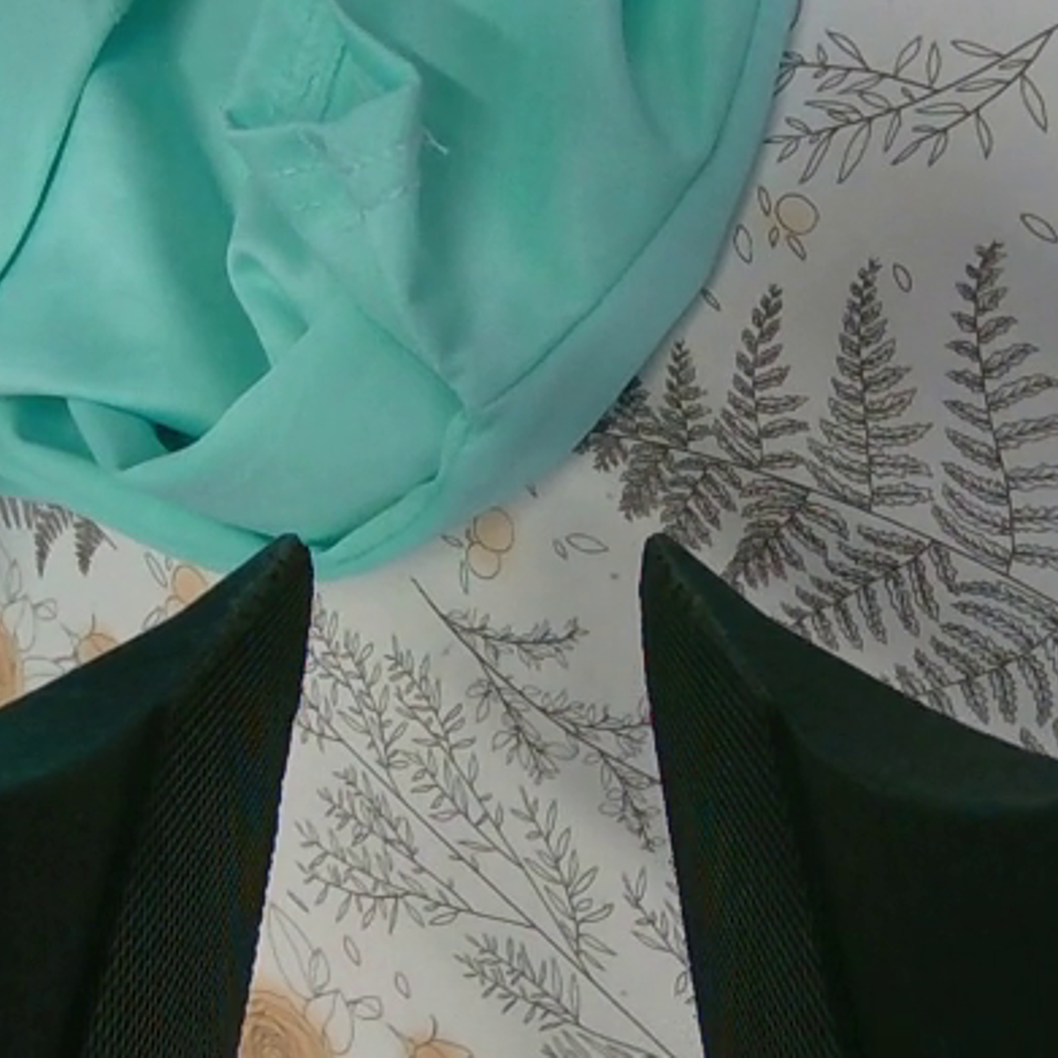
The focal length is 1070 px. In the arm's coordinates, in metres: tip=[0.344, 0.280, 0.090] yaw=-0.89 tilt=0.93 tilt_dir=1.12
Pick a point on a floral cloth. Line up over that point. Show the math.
Floral cloth: at (989, 409)
Where the gripper would land: (659, 497)
Error right in the picture: about 0.060 m
Error up in the picture: about 0.020 m
Picture right, in the arm's axes = (cos(yaw), sin(yaw)) = (cos(-0.89), sin(-0.89)) = (0.629, -0.777)
Picture up, in the arm's axes = (-sin(yaw), cos(yaw)) = (0.777, 0.629)
Move = error right * picture right + error up * picture up = 0.060 * (0.629, -0.777) + 0.020 * (0.777, 0.629) = (0.053, -0.034) m
New position = tip + move = (0.344, 0.280) + (0.053, -0.034) = (0.397, 0.246) m
Length of the move = sqrt(0.053^2 + (-0.034)^2) = 0.063 m
Lined up before the move (within 0.02 m)? 0.063 >= 0.02, so no
